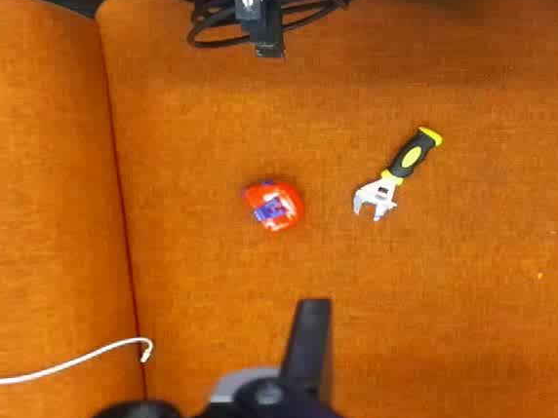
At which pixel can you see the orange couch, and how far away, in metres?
(477, 314), 0.834 metres

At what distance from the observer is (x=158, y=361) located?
2.924 feet

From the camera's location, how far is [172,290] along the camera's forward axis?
2.875 feet

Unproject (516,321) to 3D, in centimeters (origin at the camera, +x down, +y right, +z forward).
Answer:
(13.6, 28.6, 82.9)

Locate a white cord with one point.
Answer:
[22, 378]

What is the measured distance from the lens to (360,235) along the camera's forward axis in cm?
83.4

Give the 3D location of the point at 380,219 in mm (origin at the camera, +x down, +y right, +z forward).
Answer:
(12, 119, 829)

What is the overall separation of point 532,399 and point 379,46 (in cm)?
46.4

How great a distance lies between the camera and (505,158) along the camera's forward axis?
80.4 cm

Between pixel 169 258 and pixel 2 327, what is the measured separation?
186mm

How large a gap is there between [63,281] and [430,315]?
16.04 inches

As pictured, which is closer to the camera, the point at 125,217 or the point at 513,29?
the point at 513,29

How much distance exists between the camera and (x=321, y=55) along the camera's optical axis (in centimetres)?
81.4

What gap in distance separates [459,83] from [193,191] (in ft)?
1.084

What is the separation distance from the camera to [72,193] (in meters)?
0.797

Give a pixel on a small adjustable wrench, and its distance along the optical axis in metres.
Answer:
[409,161], 0.792 metres

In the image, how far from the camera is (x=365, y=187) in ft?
2.671

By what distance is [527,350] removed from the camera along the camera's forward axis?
2.730ft

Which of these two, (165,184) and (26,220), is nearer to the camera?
(26,220)
